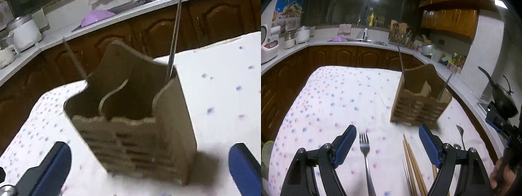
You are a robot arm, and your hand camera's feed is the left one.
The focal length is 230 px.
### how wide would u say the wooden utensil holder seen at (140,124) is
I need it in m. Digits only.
0.18

